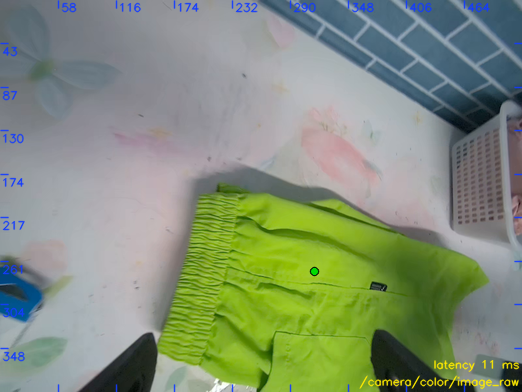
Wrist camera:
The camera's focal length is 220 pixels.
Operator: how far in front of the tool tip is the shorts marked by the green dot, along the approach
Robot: Around 17.1 cm to go.
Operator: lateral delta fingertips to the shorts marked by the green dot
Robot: My estimate is 7.2 cm to the right.
